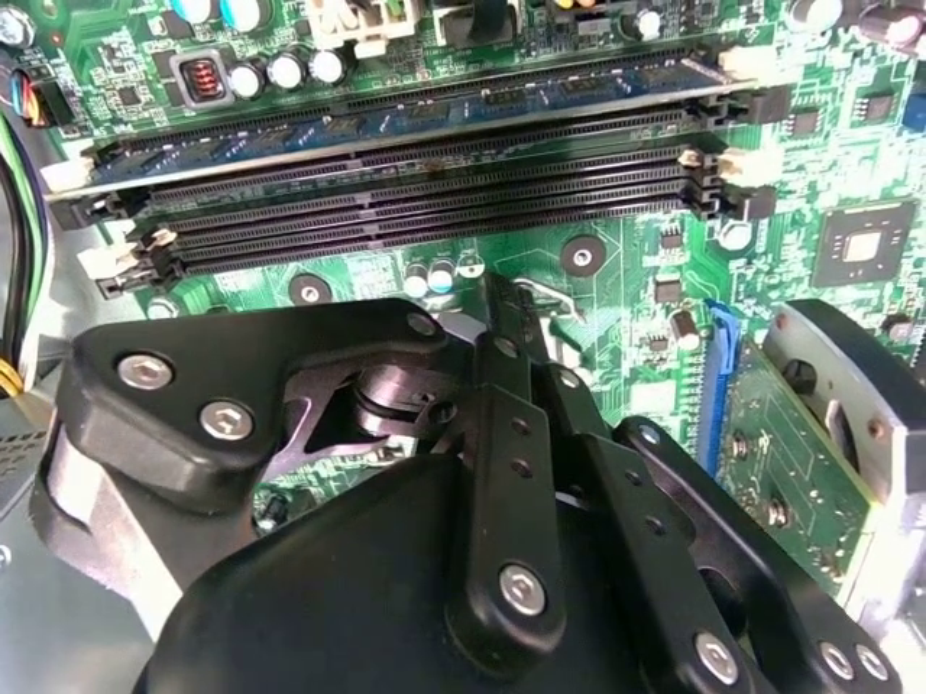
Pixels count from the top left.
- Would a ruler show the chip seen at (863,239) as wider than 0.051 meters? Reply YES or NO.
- NO
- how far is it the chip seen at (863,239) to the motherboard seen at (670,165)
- I get 0.06 meters.
